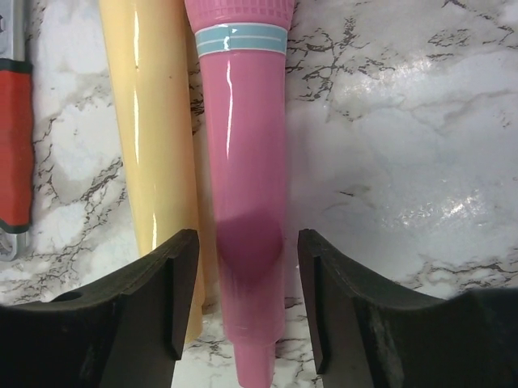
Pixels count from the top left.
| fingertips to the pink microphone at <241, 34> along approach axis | 0.035 m |
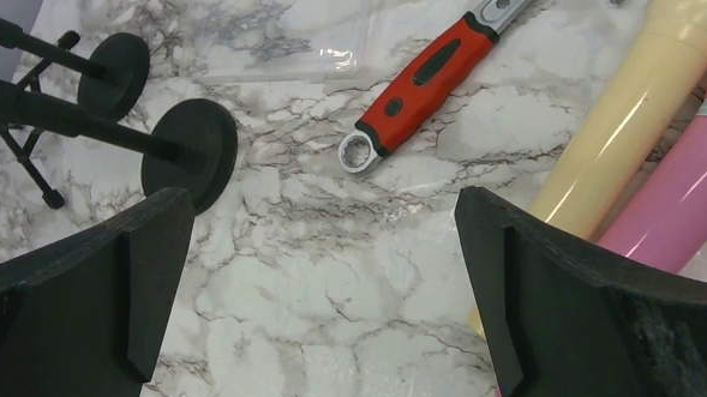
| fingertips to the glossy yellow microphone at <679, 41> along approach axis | 0.092 m |
